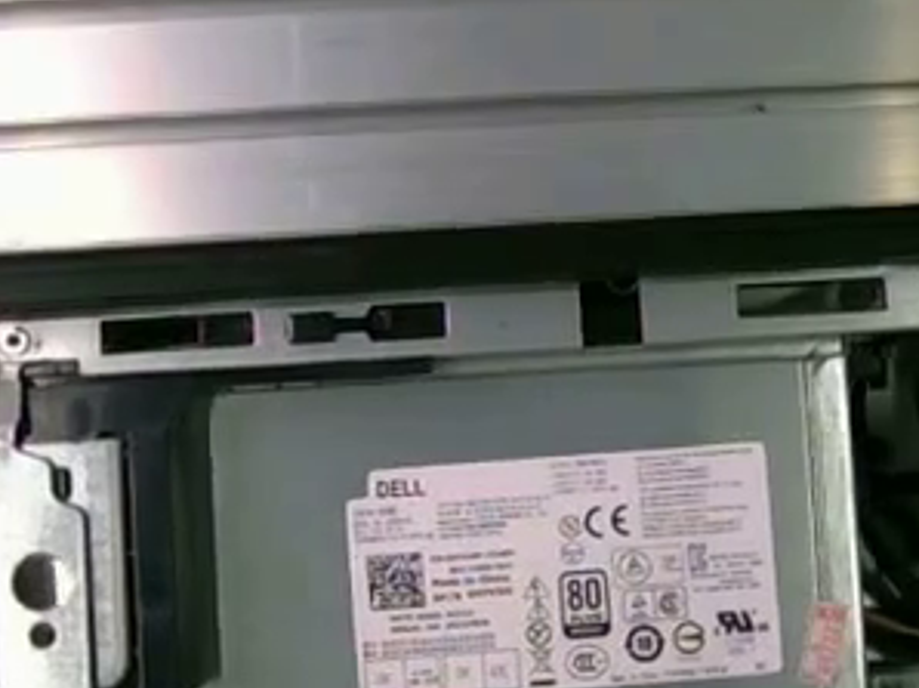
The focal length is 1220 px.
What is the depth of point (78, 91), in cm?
38.2
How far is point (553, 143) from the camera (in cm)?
38.5
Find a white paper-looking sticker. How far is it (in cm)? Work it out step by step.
Pixel: (572, 575)
Edges: (353, 589), (771, 559)
Size in pixels = sqrt((771 - 353)^2 + (589 - 559)^2) = 419 px
Real size ≈ 7.6 cm
Depth = focal length * real size / size in pixels = 1220 * 7.6 / 419 = 22.1 cm
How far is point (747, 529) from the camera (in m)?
0.223
